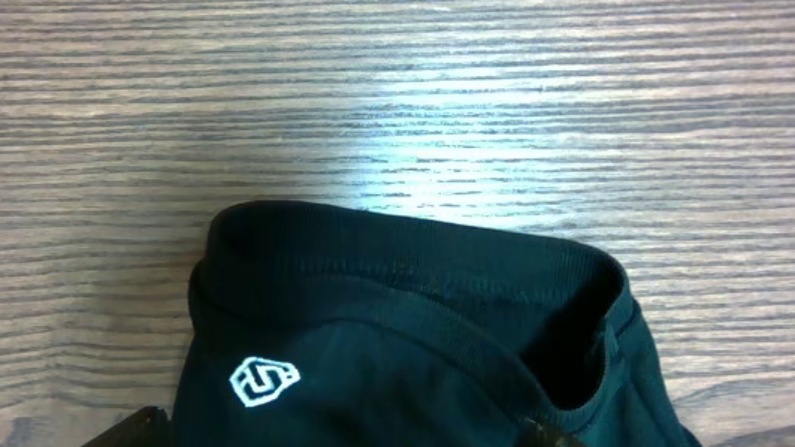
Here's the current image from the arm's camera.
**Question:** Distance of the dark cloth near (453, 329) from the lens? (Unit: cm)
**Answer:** 14.6 cm

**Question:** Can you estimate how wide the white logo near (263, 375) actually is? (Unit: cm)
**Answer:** 1.6 cm

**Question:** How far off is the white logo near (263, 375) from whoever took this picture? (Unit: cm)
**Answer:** 14.3 cm

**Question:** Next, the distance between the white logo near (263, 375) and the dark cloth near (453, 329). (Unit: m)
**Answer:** 0.058 m

